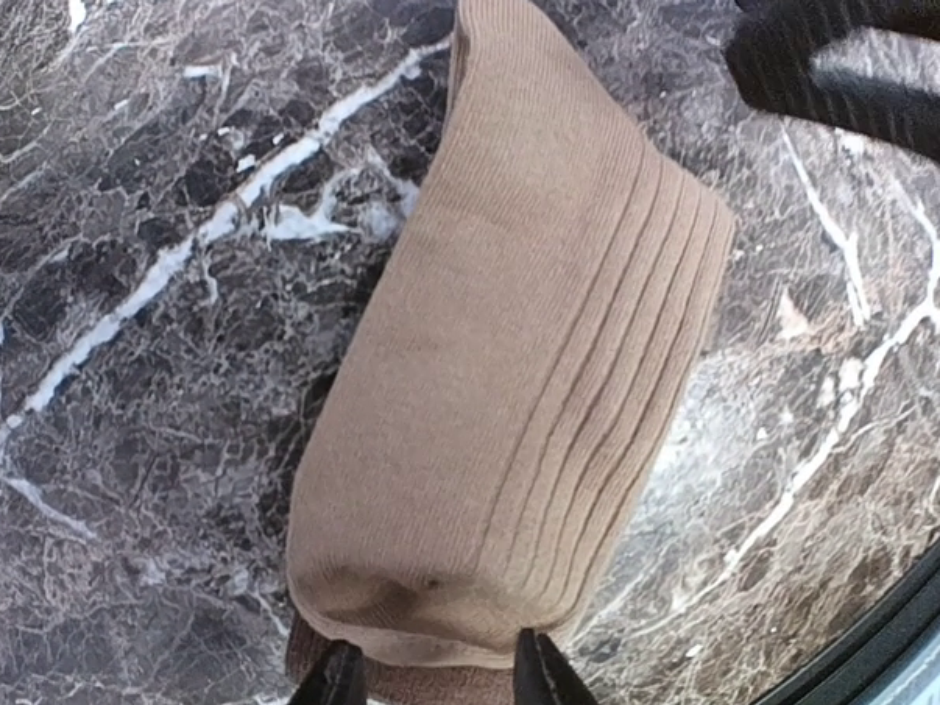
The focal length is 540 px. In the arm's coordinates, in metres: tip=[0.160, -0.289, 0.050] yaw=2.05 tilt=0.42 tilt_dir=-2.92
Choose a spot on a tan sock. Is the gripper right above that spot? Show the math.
Tan sock: pixel (494, 420)
Spot straight below the gripper: (428, 612)
Offset right in the picture ≈ 0.017 m
Offset up in the picture ≈ 0.041 m
Picture right, in the arm's axes = (cos(yaw), sin(yaw)) = (cos(2.05), sin(2.05)) = (-0.461, 0.887)
Picture up, in the arm's axes = (-sin(yaw), cos(yaw)) = (-0.887, -0.461)
Move = offset right × picture right + offset up × picture up = 0.017 × (-0.461, 0.887) + 0.041 × (-0.887, -0.461) = (-0.044, -0.004) m
Target = tip + move = (0.160, -0.289) + (-0.044, -0.004) = (0.116, -0.293) m
Distance to move = √((-0.044)² + (-0.004)²) = 0.044 m
Lined up (within 0.02 m)? 0.044 ≥ 0.02, so no
